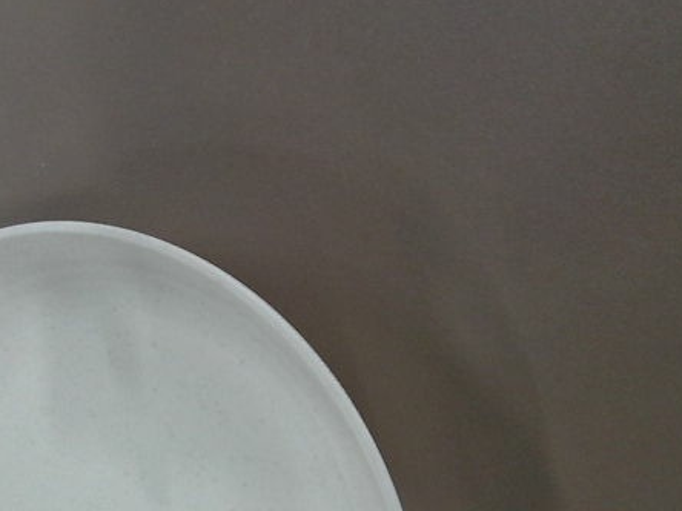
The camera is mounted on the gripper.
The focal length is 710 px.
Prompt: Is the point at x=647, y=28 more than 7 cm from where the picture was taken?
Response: Yes.

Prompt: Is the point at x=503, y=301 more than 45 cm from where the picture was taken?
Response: No.

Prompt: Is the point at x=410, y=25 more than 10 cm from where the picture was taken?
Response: Yes.

